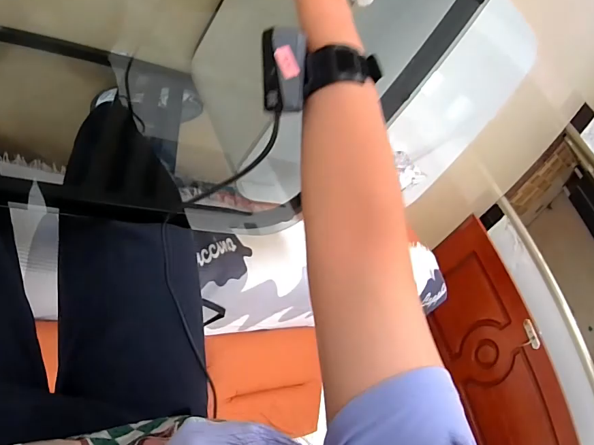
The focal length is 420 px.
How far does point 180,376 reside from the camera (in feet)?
1.55

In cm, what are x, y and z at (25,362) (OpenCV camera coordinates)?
(-31.1, 18.2, 40.8)

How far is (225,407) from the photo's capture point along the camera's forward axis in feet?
4.77

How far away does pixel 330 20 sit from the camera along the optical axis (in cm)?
33.2

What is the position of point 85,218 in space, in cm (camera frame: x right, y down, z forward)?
(-31.9, -0.2, 57.9)

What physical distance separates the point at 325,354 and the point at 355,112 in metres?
0.18

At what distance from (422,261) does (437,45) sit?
1.29 m

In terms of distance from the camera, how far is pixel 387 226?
0.30 meters

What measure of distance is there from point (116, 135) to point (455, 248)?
7.326 ft

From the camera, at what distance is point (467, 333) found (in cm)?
267.7

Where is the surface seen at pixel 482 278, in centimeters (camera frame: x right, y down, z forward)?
(118.2, 36.0, 242.1)

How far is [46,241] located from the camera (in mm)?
738

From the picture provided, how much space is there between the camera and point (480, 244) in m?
2.42

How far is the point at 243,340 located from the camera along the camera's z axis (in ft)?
4.71

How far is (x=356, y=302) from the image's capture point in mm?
281
